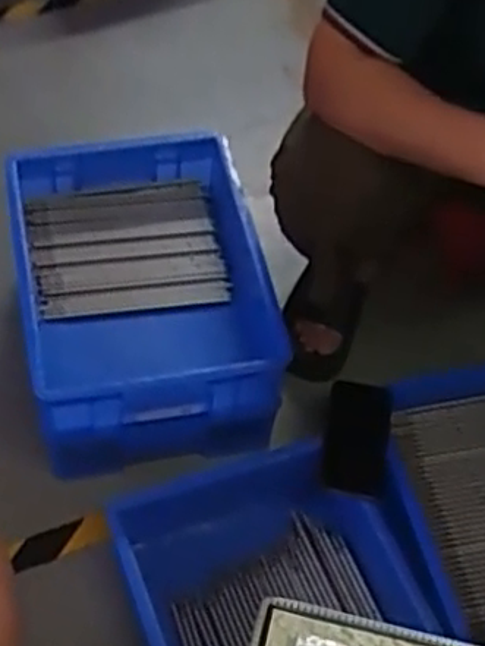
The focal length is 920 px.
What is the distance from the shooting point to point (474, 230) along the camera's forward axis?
1.260m

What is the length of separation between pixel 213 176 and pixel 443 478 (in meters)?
0.481

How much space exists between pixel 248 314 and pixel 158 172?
0.231 m

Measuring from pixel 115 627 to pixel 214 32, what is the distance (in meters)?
0.934

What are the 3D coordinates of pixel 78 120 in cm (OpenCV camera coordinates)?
(-24.2, -29.6, 136.8)

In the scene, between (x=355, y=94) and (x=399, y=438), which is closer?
(x=355, y=94)

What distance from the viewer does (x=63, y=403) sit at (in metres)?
1.001

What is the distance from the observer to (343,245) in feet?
3.454

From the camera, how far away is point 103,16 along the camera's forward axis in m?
1.493

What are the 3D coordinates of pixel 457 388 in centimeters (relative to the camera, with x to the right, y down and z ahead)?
(27.7, 8.6, 120.5)

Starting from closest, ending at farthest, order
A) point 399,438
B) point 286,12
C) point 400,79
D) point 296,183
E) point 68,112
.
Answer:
1. point 400,79
2. point 296,183
3. point 399,438
4. point 68,112
5. point 286,12

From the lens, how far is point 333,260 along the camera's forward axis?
3.506 feet

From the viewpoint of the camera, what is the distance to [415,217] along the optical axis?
1222 millimetres

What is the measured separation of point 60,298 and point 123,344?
0.112 metres

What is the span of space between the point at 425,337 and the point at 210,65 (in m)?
0.531

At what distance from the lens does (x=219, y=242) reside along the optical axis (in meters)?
1.193

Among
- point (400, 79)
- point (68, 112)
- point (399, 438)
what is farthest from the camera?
point (68, 112)

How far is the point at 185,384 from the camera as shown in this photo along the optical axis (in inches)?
40.29

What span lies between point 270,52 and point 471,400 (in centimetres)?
65.6

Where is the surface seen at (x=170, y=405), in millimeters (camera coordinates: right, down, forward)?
(-83, 95, 1050)

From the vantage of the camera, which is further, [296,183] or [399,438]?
[399,438]

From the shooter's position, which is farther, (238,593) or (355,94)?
(238,593)

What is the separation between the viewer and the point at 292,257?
1365 millimetres
